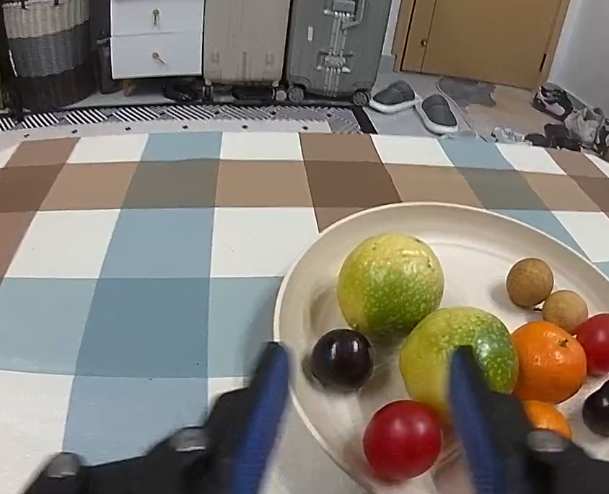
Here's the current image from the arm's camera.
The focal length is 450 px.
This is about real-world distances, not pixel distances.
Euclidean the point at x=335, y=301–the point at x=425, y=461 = 12.0 cm.
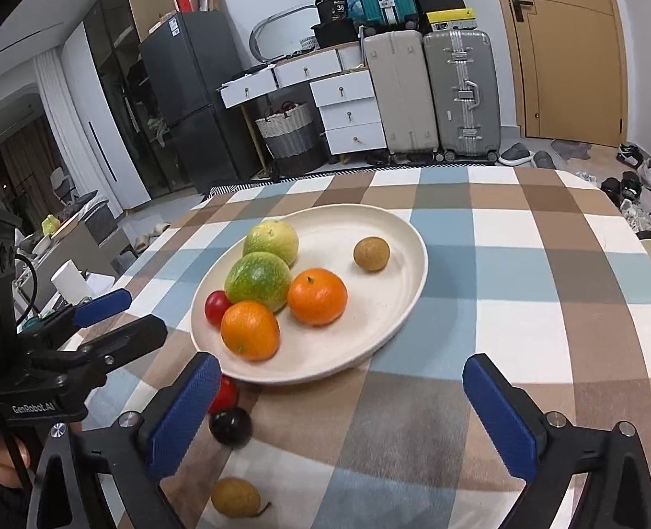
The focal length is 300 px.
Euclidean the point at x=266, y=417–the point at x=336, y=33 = 204.8 cm.
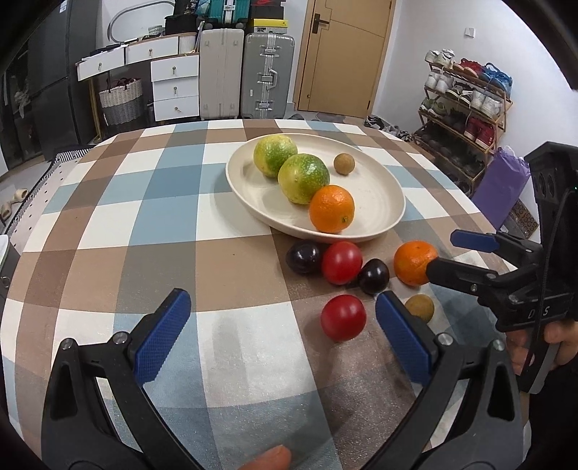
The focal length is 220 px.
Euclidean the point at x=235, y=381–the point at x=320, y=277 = 11.9 cm.
